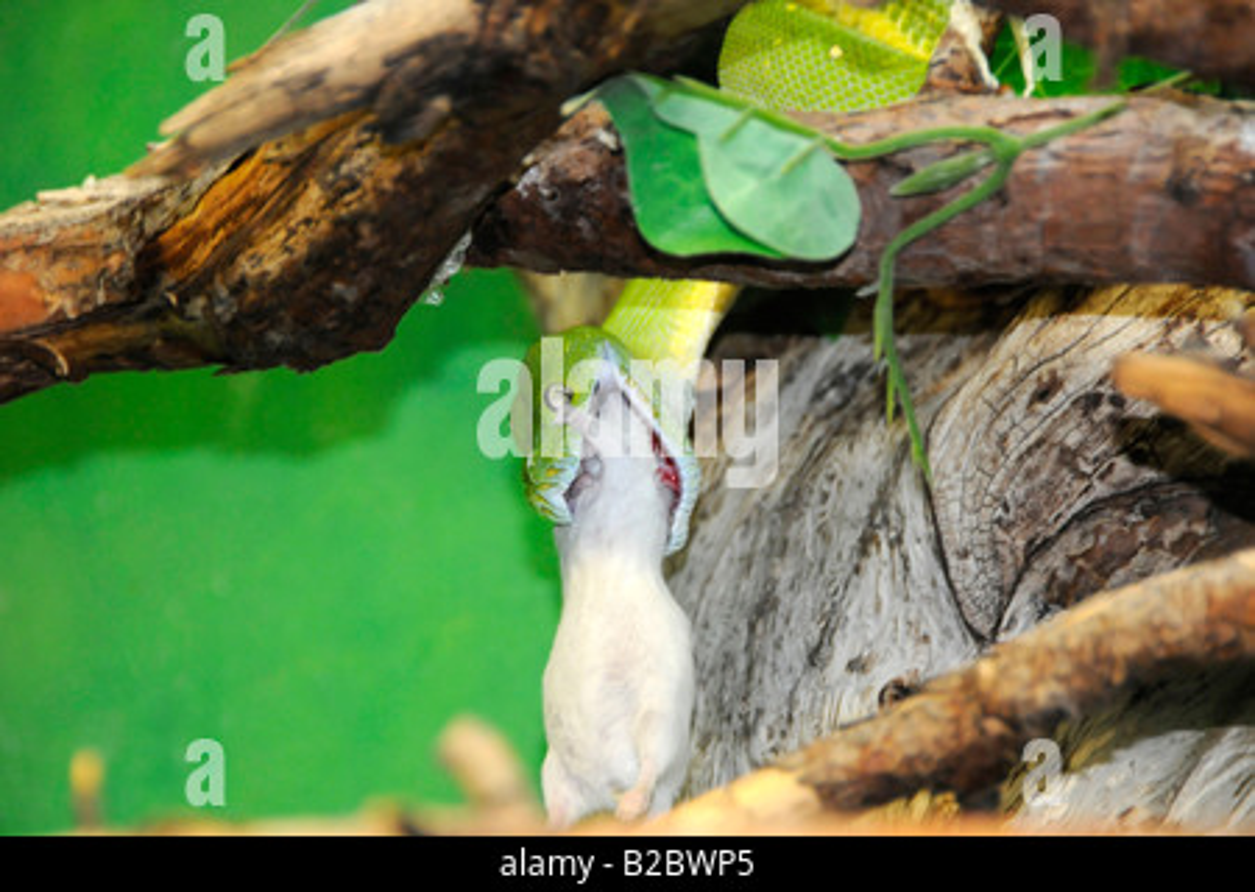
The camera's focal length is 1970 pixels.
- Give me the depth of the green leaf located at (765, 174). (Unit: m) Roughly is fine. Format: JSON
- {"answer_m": 0.34}
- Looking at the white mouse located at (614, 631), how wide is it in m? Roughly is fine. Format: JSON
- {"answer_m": 0.03}
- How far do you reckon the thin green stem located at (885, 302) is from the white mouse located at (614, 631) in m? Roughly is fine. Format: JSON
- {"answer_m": 0.12}
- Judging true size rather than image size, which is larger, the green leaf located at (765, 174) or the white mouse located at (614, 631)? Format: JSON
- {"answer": "white mouse"}
